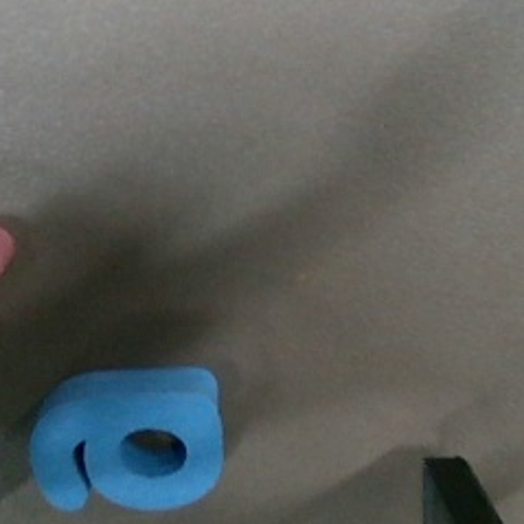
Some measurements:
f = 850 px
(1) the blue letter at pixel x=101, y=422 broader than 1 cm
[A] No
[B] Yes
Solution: [B]
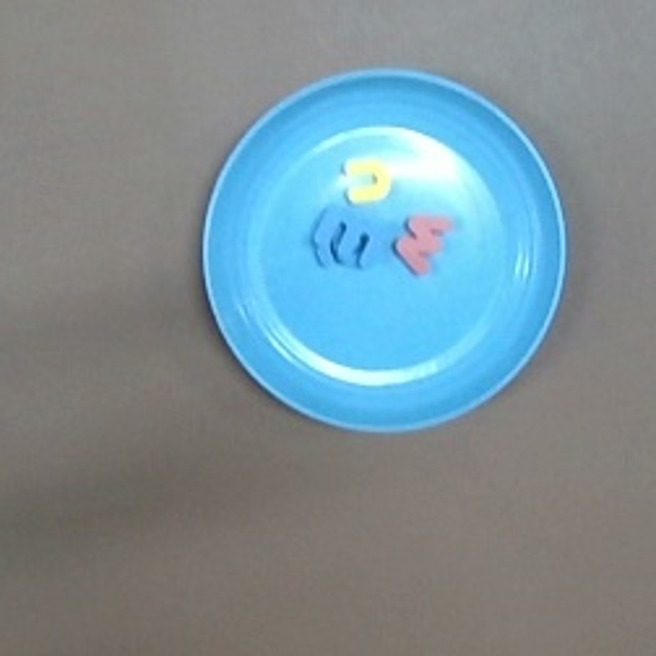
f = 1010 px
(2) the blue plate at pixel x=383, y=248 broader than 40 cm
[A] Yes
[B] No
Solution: [B]
